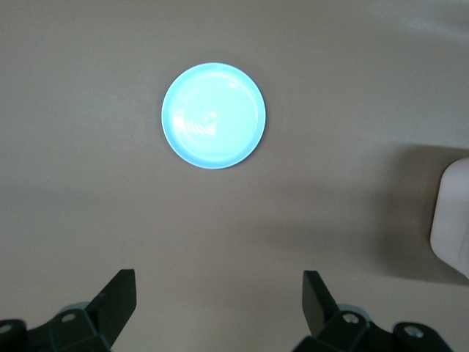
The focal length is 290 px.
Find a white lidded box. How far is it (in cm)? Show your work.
Pixel: (453, 221)
Edge pixels: (449, 166), (449, 265)
Size in the image = 265 - 166 = 99 px
True size ≈ 17.1 cm
Distance = focal length × true size / size in the image = 290 × 17.1 / 99 = 50.1 cm
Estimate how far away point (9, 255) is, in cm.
55.9
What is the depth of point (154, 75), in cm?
51.7
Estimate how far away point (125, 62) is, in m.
0.516
